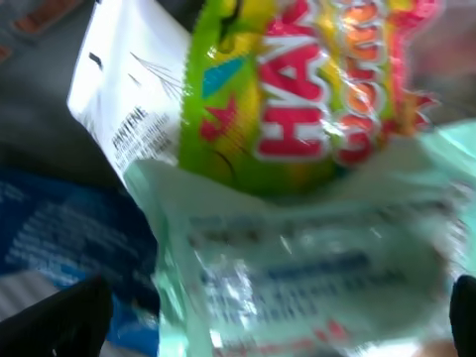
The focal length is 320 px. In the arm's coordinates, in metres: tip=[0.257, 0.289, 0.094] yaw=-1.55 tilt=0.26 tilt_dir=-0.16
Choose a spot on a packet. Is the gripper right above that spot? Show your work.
Packet: at (54, 227)
Going straight down, the gripper lands at: (272, 274)
Error right in the picture: about -0.086 m
Error up in the picture: about 0.007 m
Picture right, in the arm's axes = (cos(yaw), sin(yaw)) = (cos(-1.55), sin(-1.55)) = (0.021, -1.000)
Picture up, in the arm's axes = (-sin(yaw), cos(yaw)) = (1.000, 0.021)
Move = error right * picture right + error up * picture up = -0.086 * (0.021, -1.000) + 0.007 * (1.000, 0.021) = (0.005, 0.086) m
Target = tip + move = (0.257, 0.289) + (0.005, 0.086) = (0.262, 0.375) m
Distance to move = sqrt(0.005^2 + 0.086^2) = 0.086 m
Lined up (within 0.02 m)? 0.086 >= 0.02, so no
